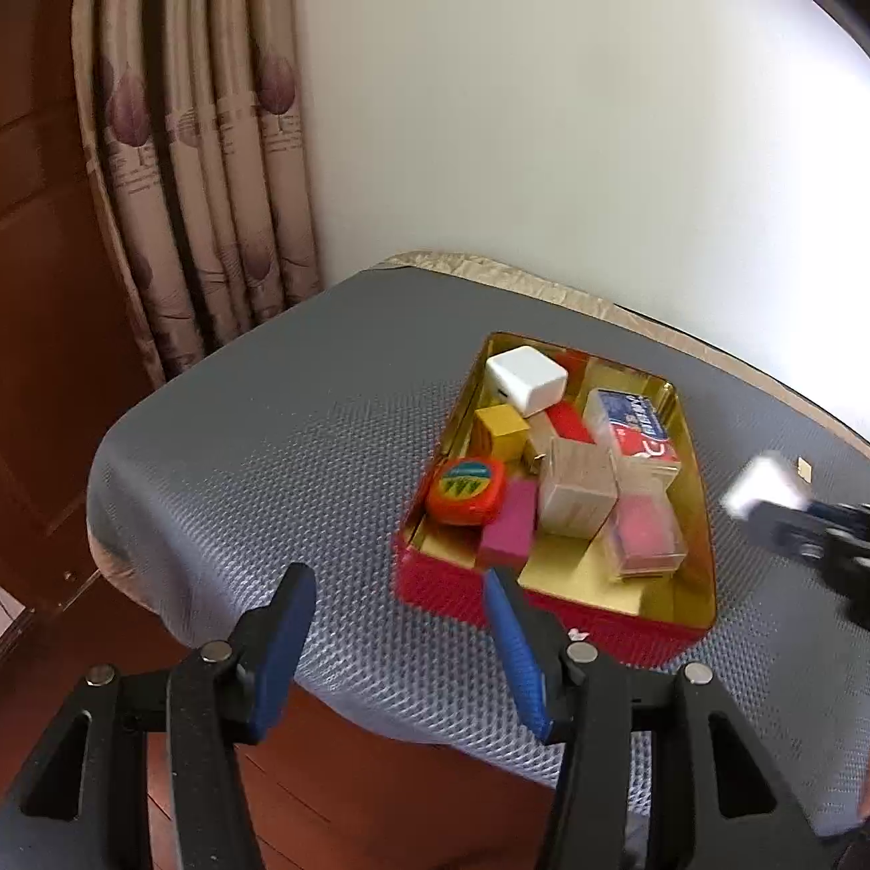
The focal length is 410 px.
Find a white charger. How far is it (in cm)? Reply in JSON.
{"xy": [527, 380], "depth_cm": 29.4}
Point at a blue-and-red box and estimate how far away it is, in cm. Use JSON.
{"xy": [634, 425], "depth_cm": 28.2}
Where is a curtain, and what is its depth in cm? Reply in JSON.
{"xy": [192, 195], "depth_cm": 52.7}
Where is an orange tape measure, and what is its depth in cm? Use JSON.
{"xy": [466, 490], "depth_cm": 24.7}
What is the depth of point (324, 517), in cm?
27.0
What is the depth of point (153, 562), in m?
0.38
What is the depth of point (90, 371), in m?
0.61
